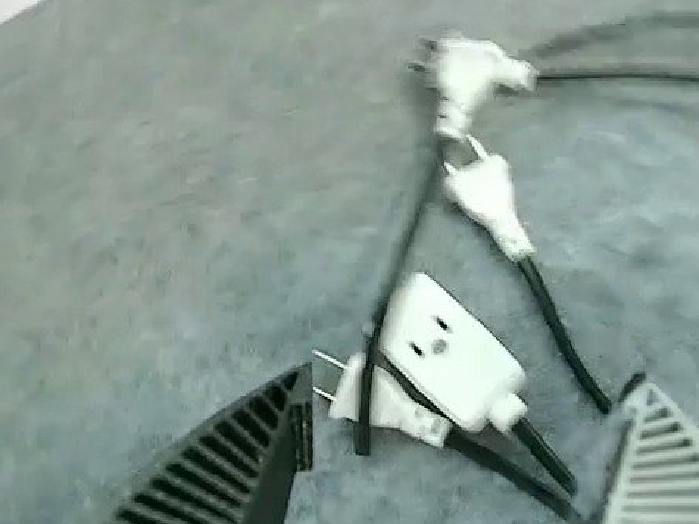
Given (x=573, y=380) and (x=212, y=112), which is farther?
(x=212, y=112)

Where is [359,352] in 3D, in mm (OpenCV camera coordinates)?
(4, 33, 243)

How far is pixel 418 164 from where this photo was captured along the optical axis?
27.1cm

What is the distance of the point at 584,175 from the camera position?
0.249m

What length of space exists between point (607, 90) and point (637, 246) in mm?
68

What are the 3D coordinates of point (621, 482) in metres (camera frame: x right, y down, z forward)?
(0.038, 0.031, 0.093)

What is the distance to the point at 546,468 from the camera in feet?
0.654

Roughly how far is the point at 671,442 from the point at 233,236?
0.209 m

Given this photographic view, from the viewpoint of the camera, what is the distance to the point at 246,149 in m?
0.299

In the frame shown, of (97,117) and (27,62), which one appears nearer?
(97,117)

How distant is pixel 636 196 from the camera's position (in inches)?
9.45

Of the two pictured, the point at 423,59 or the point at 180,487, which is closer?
the point at 180,487

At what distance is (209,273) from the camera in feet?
0.907

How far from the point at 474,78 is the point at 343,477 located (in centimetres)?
15.5

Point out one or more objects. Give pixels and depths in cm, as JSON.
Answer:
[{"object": "loose plug", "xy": [380, 405], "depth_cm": 22.2}]

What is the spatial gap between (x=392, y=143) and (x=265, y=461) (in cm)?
19.6

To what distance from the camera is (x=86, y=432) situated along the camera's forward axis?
0.261m

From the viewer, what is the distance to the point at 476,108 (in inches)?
10.82
